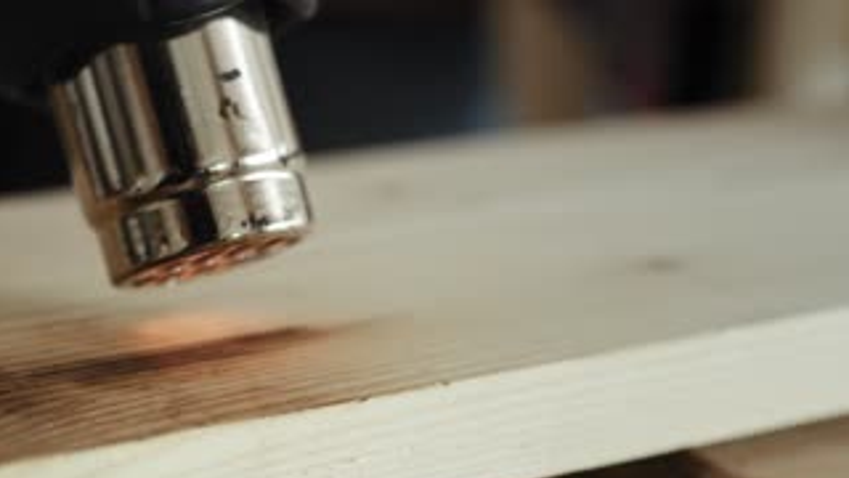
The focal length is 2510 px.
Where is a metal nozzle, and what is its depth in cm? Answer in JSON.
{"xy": [184, 152], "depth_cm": 42.3}
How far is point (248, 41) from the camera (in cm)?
42.9
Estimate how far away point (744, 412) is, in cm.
43.7
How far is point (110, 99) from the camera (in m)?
0.428
